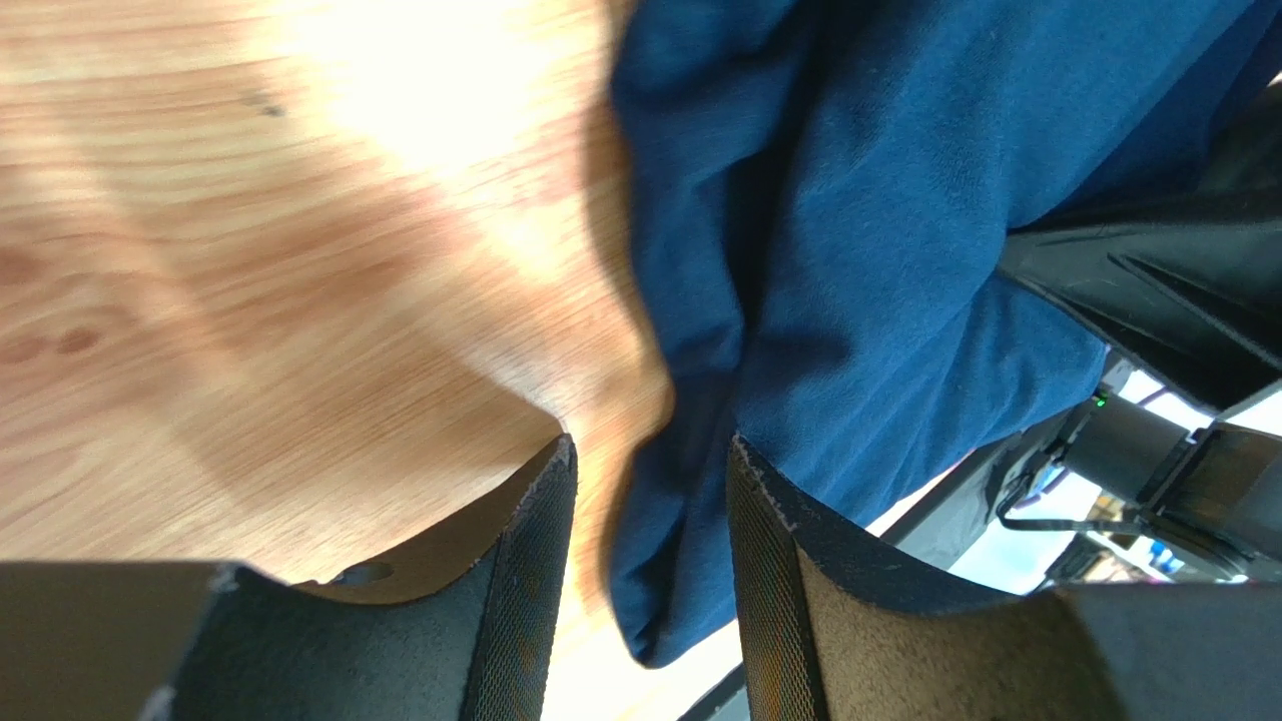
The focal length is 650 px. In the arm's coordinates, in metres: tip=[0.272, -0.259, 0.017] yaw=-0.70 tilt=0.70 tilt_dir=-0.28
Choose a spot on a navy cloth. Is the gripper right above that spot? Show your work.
Navy cloth: at (861, 131)
Going straight down, the gripper lands at: (614, 420)
Offset right in the picture ~ 0.041 m
Offset up in the picture ~ 0.068 m
Picture right, in the arm's axes = (cos(yaw), sin(yaw)) = (cos(-0.70), sin(-0.70)) = (0.765, -0.644)
Picture up, in the arm's axes = (-sin(yaw), cos(yaw)) = (0.644, 0.765)
Move = offset right * picture right + offset up * picture up = 0.041 * (0.765, -0.644) + 0.068 * (0.644, 0.765) = (0.075, 0.026) m
Target = tip + move = (0.272, -0.259) + (0.075, 0.026) = (0.347, -0.233) m
Length of the move = sqrt(0.075**2 + 0.026**2) = 0.079 m
Lined up (within 0.02 m)? 0.079 >= 0.02, so no
